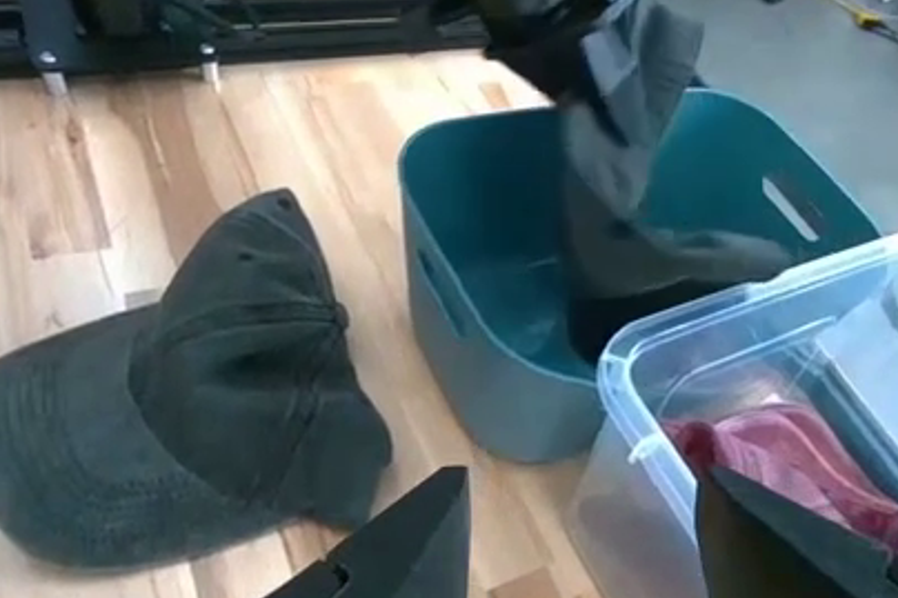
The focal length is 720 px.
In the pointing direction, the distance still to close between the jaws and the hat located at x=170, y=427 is 8.6in.
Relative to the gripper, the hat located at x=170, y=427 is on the left.
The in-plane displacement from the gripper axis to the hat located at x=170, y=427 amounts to 7.3in left and 3.6in down.
